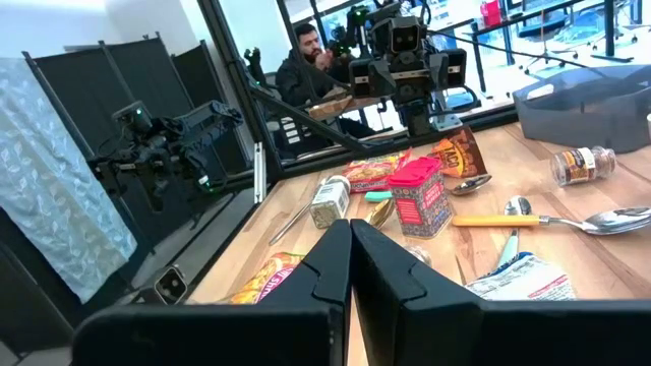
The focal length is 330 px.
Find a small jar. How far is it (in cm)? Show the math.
Location: (582, 164)
Edges: (580, 149), (586, 181)
Size in the image = sqrt((586 - 580)^2 + (181 - 149)^2) = 33 px
True size: about 3.9 cm
Depth = focal length * true size / size in the image = 330 * 3.9 / 33 = 39.0 cm
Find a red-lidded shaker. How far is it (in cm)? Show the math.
Location: (417, 181)
Edges: (411, 162), (433, 235)
Size in the image = sqrt((433 - 411)^2 + (235 - 162)^2) = 76 px
True size: about 9.5 cm
Depth = focal length * true size / size in the image = 330 * 9.5 / 76 = 41.2 cm
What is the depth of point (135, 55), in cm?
250.0
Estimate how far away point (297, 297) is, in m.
0.060
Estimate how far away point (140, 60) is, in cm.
254.8
